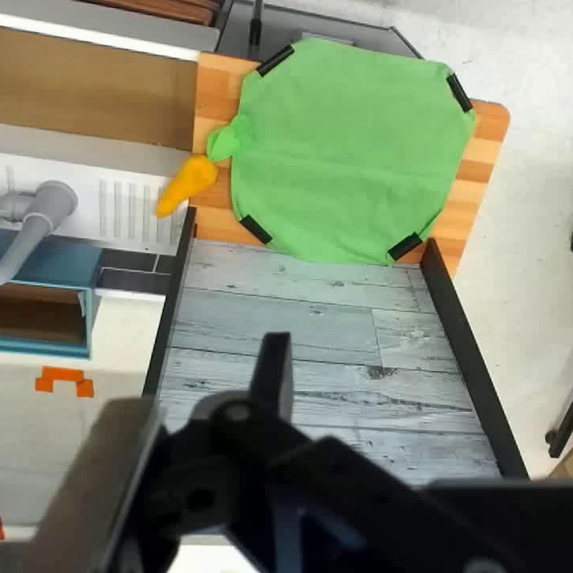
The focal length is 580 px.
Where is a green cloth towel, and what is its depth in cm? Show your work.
Position in the image: (354, 151)
Edge pixels: (232, 118), (451, 187)
Span in the image = sqrt((451 - 232)^2 + (187 - 118)^2) = 230 px
Physical span: about 29.9 cm
Distance = focal length * physical span / span in the image = 580 * 29.9 / 230 = 75.4 cm
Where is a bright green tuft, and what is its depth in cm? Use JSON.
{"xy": [226, 142], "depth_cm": 73.8}
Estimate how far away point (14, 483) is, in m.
1.897
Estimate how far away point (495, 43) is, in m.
1.229
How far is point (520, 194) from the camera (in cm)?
142.6
